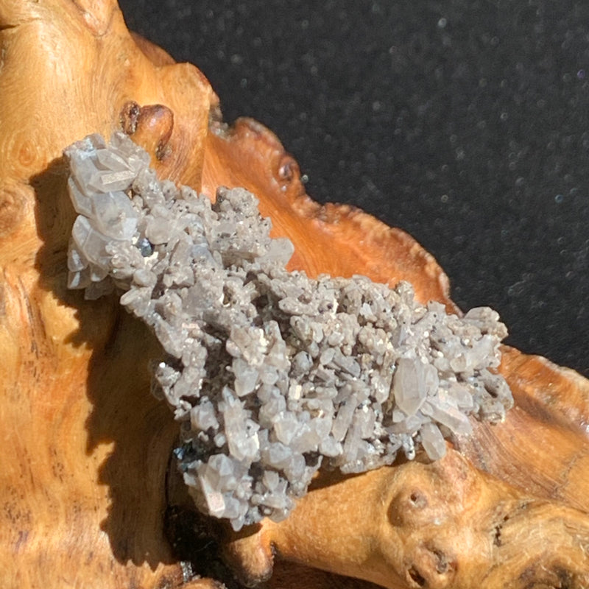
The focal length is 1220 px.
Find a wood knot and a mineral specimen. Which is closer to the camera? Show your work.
Wood knot: at (149, 127), depth ≈ 23.0 cm
Mineral specimen: at (272, 339), depth ≈ 20.8 cm
Comparison: 20.8 < 23.0
Answer: mineral specimen
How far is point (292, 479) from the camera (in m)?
0.210
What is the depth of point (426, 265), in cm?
28.4
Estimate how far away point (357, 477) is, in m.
0.225
